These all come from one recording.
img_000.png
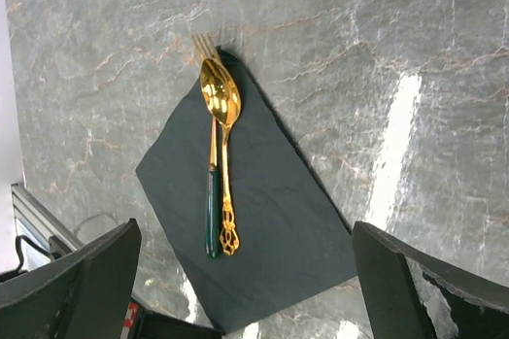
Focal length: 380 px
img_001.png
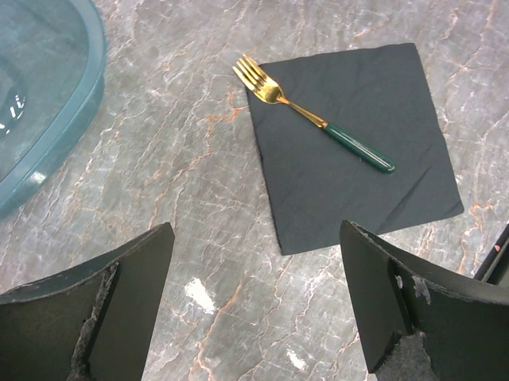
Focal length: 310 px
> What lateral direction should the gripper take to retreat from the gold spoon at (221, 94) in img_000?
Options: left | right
right
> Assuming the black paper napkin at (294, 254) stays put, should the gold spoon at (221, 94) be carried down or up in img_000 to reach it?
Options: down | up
down
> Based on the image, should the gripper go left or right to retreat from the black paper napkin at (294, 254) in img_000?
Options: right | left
left
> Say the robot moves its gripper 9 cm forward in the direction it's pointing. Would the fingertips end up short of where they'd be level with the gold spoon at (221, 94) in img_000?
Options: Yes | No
Yes
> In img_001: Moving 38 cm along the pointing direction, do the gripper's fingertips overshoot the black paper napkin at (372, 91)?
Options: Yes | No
Yes
